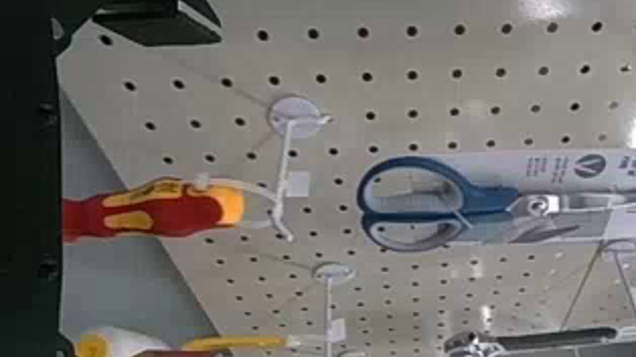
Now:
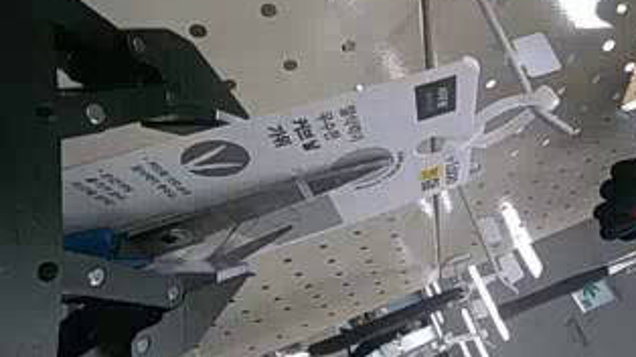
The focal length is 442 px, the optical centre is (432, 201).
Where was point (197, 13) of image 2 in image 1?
[542, 99]
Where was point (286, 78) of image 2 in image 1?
[559, 146]
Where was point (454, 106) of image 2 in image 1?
out of view
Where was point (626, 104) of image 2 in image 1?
out of view
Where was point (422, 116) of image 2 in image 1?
out of view
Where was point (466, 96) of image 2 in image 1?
out of view
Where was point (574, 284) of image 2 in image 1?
out of view
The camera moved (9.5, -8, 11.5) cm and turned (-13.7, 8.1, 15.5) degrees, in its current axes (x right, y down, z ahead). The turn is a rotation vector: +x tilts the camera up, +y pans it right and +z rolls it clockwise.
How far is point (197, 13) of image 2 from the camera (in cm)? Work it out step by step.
In image 1: (542, 99)
Lens distortion: small
With the camera's turn undone = (542, 99) rotated by (13.7, -8.1, -15.5) degrees = (437, -37)
Parallax in x = 437 - 197 = 240 px
Pixels from centre = 437 - 432 = 5 px
Depth = (focal length × move right - pixels from centre × move ahead) / parallax = (442 × 9.5 - 5 × 11.5) / 240 = (4199 - 57.5) / 240 = 4141.5 / 240 = 17.3 cm
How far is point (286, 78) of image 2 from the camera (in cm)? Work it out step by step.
In image 1: (559, 146)
Lens distortion: small
With the camera's turn undone = (559, 146) rotated by (13.7, -8.1, -15.5) degrees = (466, 12)
Parallax in x = 466 - 286 = 180 px
Pixels from centre = 466 - 432 = 34 px
Depth = (focal length × move right - pixels from centre × move ahead) / parallax = (442 × 9.5 - 34 × 11.5) / 180 = (4199 - 391) / 180 = 3808 / 180 = 21.2 cm
